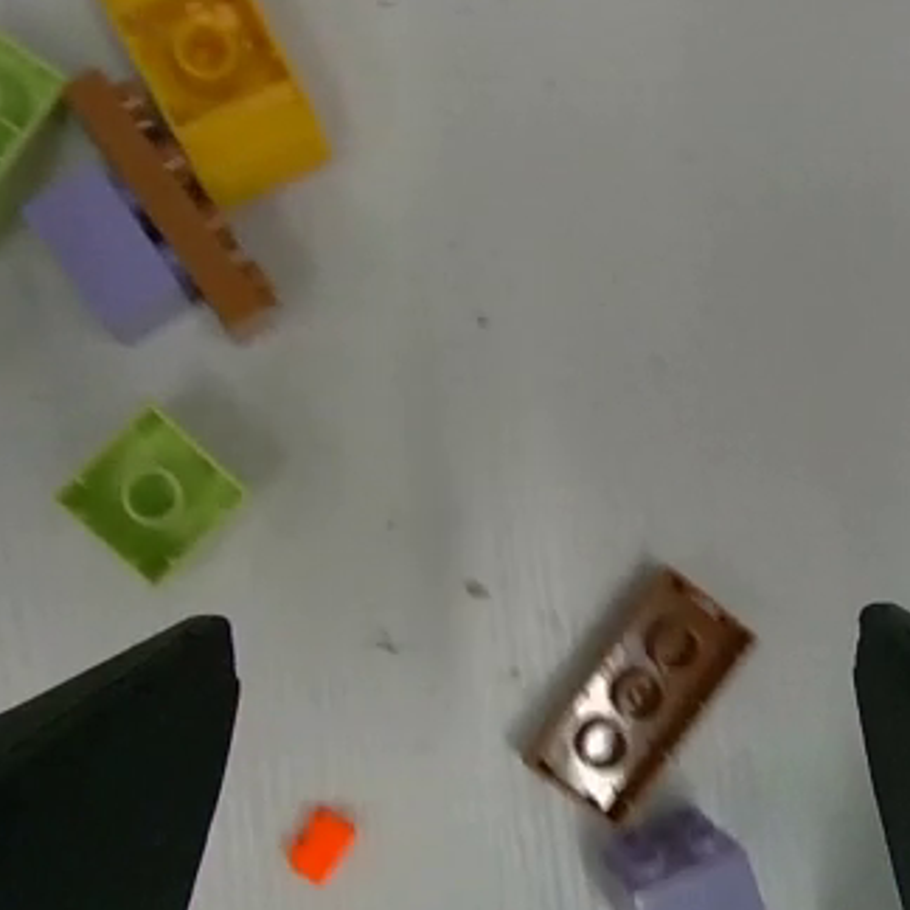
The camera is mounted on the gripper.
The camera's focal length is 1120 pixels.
- Someone behind the camera is looking at the lilac brick @ (x=681, y=886). Which way should they turn their head to see the yellow lego @ (x=181, y=7), right or left?
- left
- Pushing the yellow lego @ (x=181, y=7) from its left side in the image, would it travel toward the middle or the edge of the photo?
- the middle
- In photo terms, if a rope tied to the lilac brick @ (x=681, y=886) is pulled rightwards, does the lilac brick @ (x=681, y=886) move toward the centre or away from the centre?
- away from the centre
